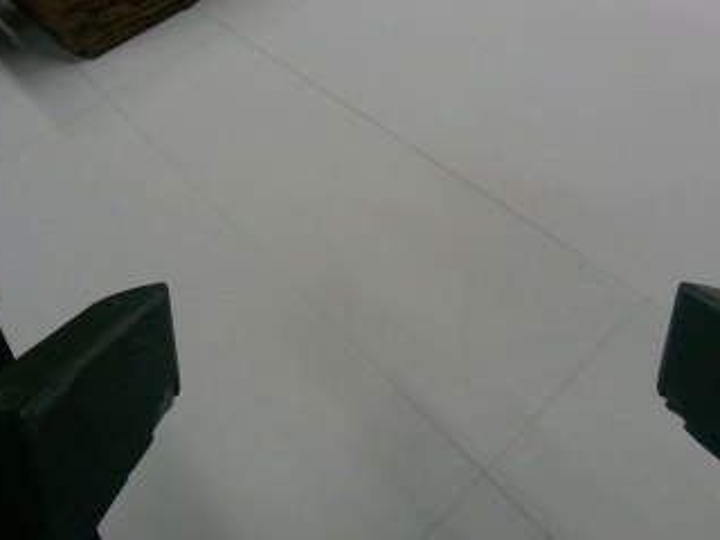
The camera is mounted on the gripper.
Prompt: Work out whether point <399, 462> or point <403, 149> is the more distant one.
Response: Point <403, 149>

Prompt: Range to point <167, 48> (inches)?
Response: About 13.1 in

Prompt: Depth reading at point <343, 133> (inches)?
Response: About 10.3 in

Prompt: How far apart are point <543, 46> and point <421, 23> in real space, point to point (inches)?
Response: About 3.1 in

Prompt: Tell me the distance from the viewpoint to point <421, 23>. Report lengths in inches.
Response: About 12.2 in

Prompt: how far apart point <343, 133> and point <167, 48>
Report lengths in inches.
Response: About 6.3 in

